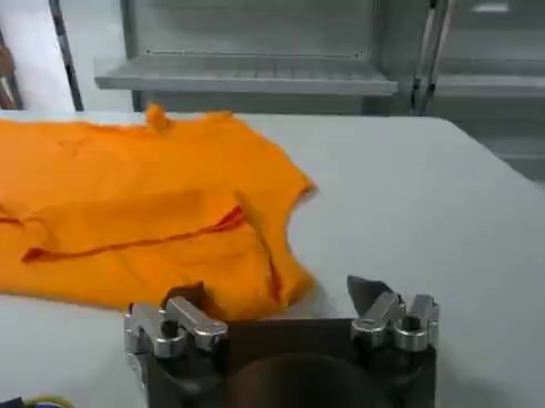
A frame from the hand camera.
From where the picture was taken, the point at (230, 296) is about 0.229 meters away.
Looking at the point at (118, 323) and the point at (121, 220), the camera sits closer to the point at (118, 323).
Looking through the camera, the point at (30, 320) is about 0.213 meters away.
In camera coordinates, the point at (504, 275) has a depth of 0.258 meters.
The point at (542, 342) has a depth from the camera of 0.208 meters.
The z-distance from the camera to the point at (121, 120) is 0.547 meters.
